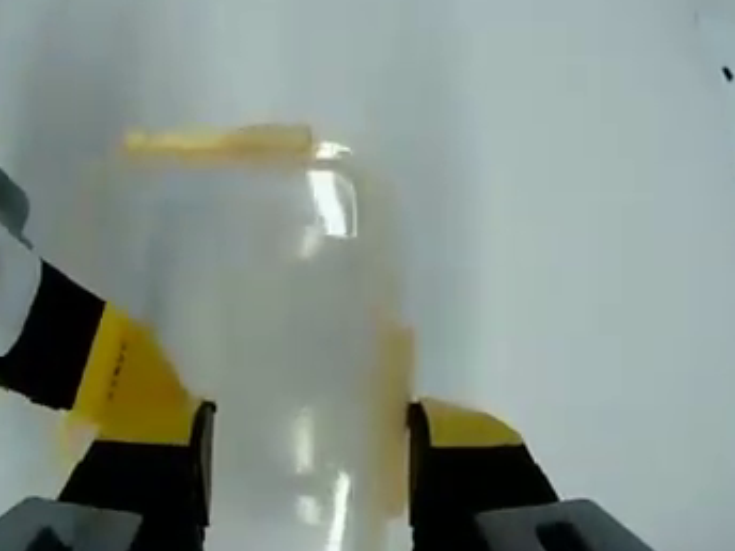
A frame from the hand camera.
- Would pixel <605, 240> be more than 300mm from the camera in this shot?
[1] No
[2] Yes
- 1
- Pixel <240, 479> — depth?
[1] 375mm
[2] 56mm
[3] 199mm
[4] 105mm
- 3
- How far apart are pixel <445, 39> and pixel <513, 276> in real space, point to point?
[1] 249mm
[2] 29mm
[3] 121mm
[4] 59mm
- 3
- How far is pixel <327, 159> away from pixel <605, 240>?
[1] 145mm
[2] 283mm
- 1
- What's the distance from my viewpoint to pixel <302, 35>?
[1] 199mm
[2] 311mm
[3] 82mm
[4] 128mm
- 1
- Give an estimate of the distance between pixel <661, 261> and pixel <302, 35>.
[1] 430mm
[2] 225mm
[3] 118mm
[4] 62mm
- 2
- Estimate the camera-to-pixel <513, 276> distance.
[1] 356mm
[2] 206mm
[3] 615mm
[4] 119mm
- 2
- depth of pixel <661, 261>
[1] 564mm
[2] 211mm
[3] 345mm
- 2
